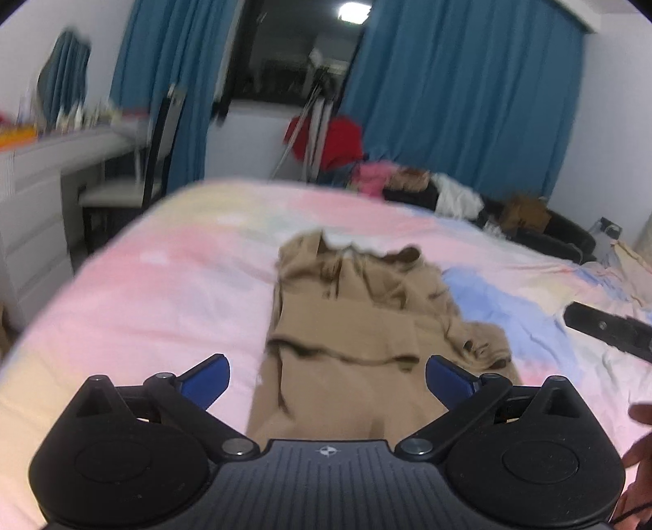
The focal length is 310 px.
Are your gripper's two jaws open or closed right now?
They are open, with a wide gap between the blue pads.
i need the depth for the spot at pixel <165, 144>
1.28 m
Checking: how far is the pastel bedspread at pixel <170, 294> from the spot at pixel <531, 114>?
2.29 m
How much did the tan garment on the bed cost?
I can't tell its price from the photo.
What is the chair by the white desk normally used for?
It is normally used for sitting on.
